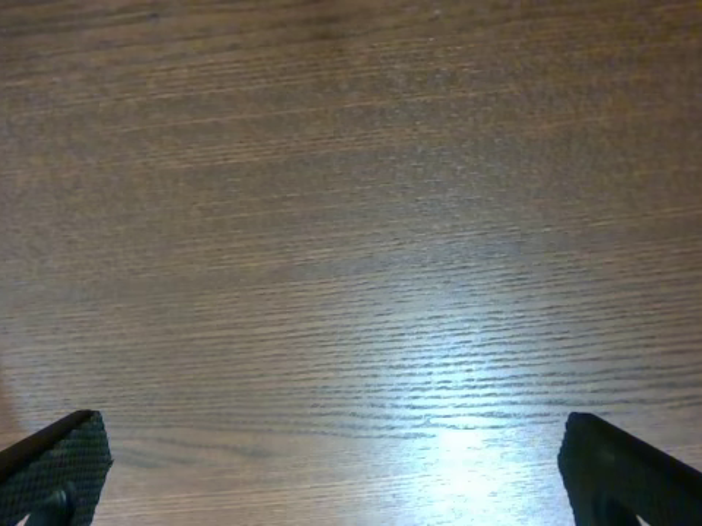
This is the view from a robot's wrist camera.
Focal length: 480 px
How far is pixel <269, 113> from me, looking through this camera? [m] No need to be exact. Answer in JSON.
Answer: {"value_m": 0.17}
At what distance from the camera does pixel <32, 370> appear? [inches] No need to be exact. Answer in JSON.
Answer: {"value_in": 8}
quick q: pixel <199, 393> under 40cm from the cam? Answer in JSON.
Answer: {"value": true}
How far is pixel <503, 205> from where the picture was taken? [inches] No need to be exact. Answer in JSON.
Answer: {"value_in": 7}
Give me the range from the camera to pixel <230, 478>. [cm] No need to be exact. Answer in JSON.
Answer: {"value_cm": 22}
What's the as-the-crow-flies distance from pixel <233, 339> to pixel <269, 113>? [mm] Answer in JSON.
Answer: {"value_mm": 92}
